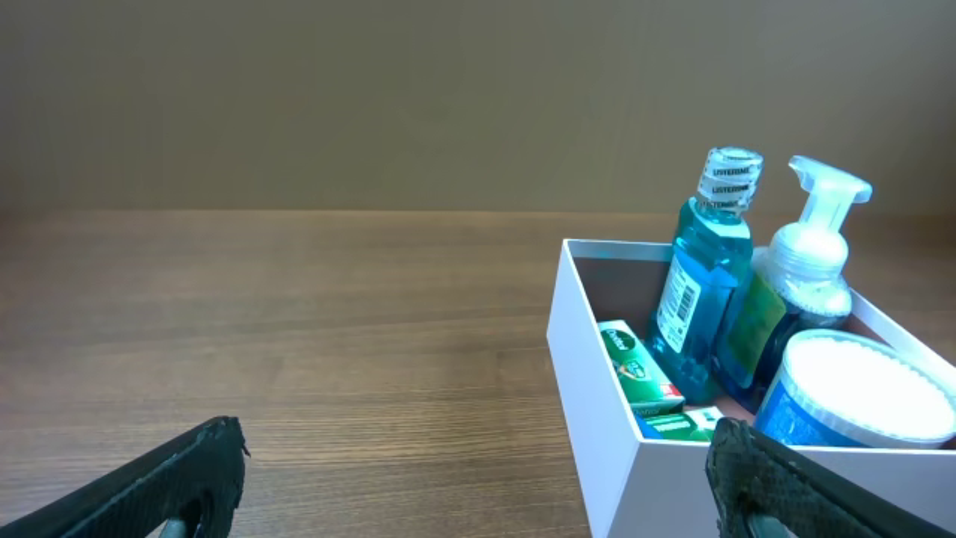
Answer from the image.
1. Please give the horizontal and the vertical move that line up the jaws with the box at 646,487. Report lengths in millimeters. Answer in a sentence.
It needs 76 mm right and 112 mm down.
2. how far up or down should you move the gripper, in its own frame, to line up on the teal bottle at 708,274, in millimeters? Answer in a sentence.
Move 64 mm down.
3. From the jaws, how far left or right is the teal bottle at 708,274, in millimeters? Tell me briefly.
Close to 145 mm right.
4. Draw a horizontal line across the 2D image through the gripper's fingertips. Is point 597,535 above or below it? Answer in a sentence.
In the 2D image, point 597,535 is below the gripper's fingertips.
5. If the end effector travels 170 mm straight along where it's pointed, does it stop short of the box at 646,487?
nope
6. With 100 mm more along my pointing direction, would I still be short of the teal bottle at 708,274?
yep
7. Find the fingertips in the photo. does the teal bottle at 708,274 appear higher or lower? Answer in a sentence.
In the photo, the teal bottle at 708,274 appears higher than the fingertips.
